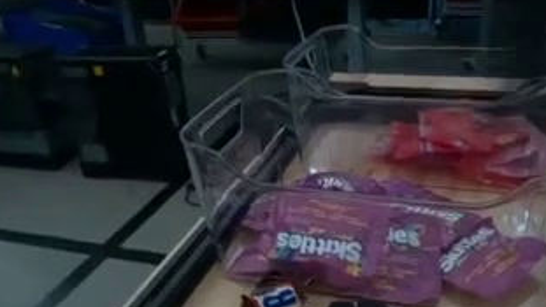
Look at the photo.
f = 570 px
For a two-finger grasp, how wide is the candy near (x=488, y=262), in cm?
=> roughly 5.4 cm
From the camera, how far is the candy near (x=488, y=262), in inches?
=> 14.8 in or so.
